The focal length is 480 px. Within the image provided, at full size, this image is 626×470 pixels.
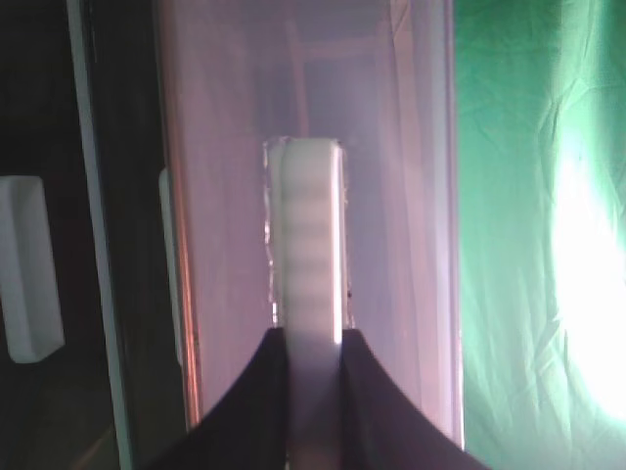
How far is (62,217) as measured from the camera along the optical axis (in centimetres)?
33.4

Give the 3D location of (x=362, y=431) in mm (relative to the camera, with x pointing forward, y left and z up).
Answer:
(74, -7, -33)

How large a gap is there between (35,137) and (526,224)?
437mm

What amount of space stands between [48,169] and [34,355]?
12.5 cm

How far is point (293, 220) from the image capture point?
0.338 ft

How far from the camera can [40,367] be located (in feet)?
1.058

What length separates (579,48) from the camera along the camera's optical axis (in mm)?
470

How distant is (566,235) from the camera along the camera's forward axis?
48.3cm

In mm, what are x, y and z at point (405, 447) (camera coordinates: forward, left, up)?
(69, -13, -33)

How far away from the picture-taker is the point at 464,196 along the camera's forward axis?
48.8 cm

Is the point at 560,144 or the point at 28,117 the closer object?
the point at 28,117

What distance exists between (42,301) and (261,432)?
11.52 inches

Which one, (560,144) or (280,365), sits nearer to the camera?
(280,365)

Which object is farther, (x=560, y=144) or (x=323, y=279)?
(x=560, y=144)

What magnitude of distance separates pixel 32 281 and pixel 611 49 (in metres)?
0.537

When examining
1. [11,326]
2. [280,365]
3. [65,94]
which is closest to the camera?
[280,365]

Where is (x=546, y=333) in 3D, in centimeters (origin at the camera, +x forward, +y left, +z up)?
(49.5, -23.6, -11.9)

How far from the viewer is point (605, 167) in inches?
18.84

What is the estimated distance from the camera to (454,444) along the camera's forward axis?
0.232 feet

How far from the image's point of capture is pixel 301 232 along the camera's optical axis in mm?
103

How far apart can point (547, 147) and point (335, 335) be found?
44.5 cm

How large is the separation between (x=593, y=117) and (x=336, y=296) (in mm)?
473

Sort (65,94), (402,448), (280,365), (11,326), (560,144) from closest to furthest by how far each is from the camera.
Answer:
(402,448), (280,365), (11,326), (65,94), (560,144)
